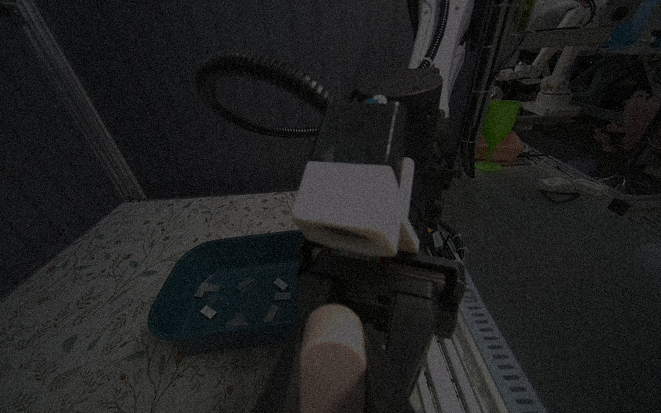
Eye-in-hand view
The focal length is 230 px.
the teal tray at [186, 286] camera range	14.8 in
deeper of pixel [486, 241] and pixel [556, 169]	Pixel [556, 169]
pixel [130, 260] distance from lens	18.9 in
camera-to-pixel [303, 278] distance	5.3 in
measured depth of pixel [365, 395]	2.4 in
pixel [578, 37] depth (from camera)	20.2 in
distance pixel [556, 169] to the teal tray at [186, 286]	36.8 in
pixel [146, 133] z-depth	25.3 in
